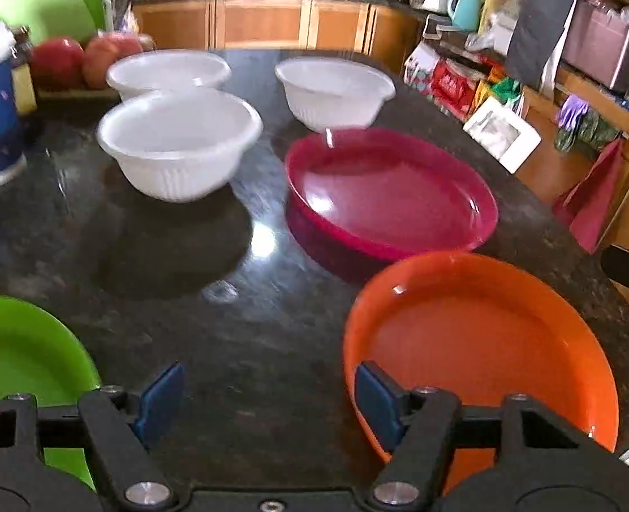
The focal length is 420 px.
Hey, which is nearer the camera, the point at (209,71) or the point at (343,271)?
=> The point at (343,271).
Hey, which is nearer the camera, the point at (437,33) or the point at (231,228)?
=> The point at (231,228).
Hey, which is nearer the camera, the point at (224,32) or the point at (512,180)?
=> The point at (512,180).
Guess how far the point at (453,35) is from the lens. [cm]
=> Approx. 194.0 cm.
